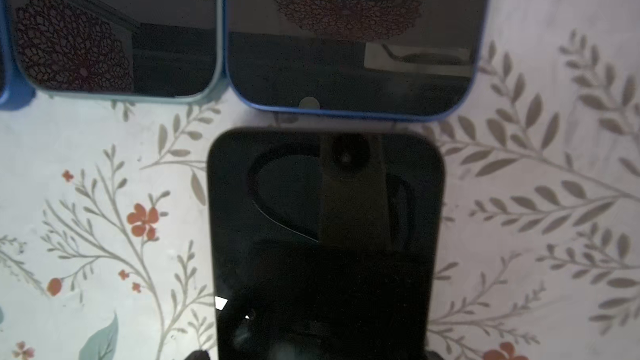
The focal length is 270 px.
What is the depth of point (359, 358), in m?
0.09
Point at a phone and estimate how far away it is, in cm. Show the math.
Pixel: (347, 49)
Edge pixels: (226, 51), (478, 51)
Size in pixels = 478 - 226 = 252 px
Actual size: about 7.0 cm
Depth = focal length * actual size / size in pixels = 270 * 7.0 / 252 = 7.5 cm
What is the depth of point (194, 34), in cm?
7.9
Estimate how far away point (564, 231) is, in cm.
8.4
